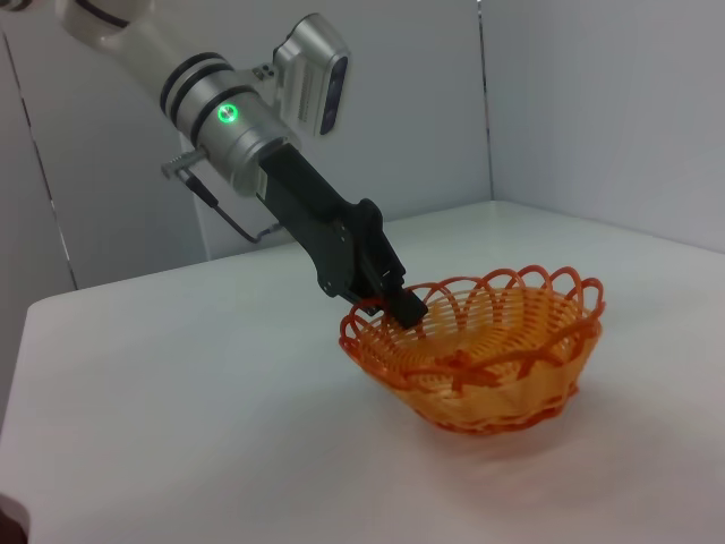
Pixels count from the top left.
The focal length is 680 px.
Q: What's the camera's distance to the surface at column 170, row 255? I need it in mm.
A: Around 1180 millimeters.
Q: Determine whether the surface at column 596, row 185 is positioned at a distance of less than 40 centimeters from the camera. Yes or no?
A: no
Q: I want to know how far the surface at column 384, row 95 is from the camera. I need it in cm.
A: It's 86.8 centimeters away.
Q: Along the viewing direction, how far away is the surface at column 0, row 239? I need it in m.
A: Its depth is about 1.091 meters.
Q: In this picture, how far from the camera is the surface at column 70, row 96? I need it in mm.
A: 1065 millimeters, roughly.
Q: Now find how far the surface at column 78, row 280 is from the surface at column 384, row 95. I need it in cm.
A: Roughly 61.9 centimeters.
